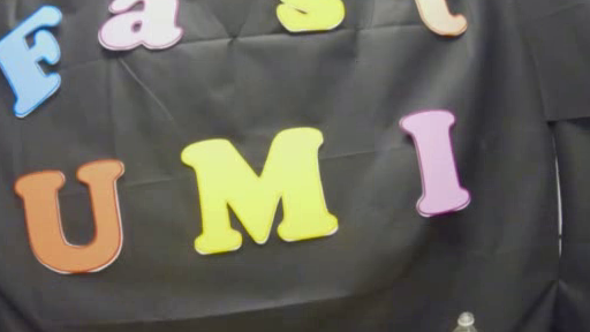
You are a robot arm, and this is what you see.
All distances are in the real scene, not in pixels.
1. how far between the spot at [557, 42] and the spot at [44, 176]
I get 152.6 centimeters.
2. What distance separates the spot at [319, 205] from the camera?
It's roughly 88.2 centimeters from the lens.
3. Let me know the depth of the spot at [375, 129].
Estimated at 92.0 centimeters.
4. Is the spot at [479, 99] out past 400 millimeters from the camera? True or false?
True.
